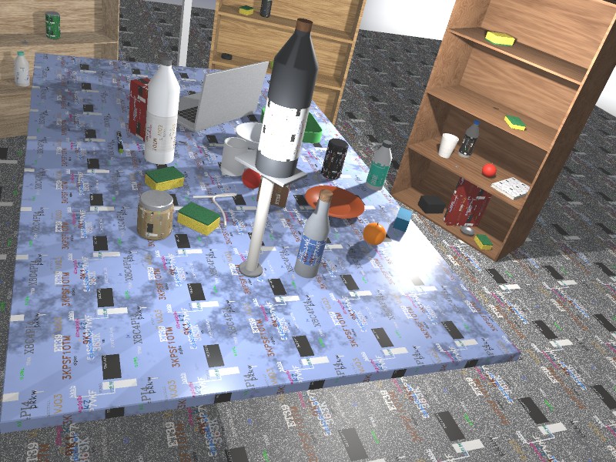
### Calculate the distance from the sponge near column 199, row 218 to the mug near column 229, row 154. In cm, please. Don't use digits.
Thirty-three centimetres.

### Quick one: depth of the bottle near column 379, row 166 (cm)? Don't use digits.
One hundred eighty-two centimetres.

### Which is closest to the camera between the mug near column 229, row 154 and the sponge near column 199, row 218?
The sponge.

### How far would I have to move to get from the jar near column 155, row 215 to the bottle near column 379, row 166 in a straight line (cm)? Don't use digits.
Seventy-eight centimetres.

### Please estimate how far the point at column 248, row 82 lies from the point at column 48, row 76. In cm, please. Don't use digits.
Seventy-three centimetres.

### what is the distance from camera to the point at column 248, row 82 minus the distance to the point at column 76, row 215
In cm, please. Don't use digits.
Sixty-two centimetres.

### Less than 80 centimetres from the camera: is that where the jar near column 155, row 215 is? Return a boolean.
False

